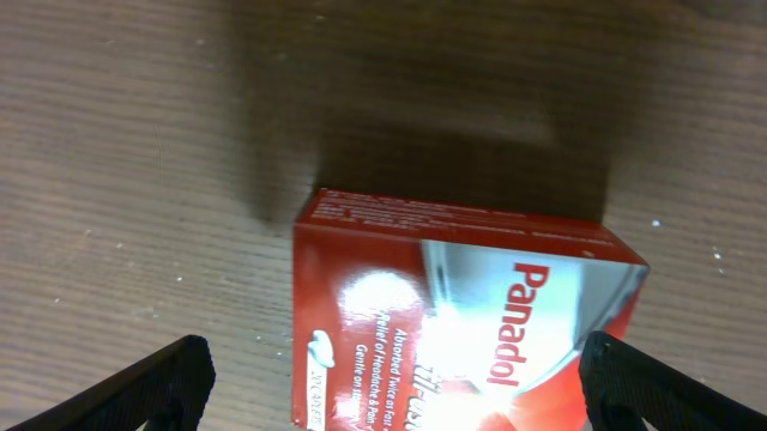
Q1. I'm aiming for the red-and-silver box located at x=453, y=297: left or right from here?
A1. right

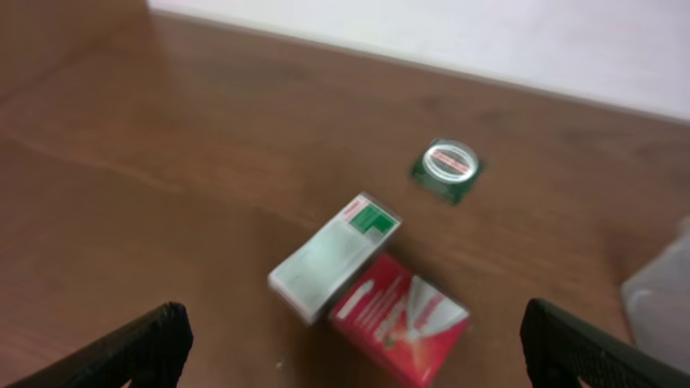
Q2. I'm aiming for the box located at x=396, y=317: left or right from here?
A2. right

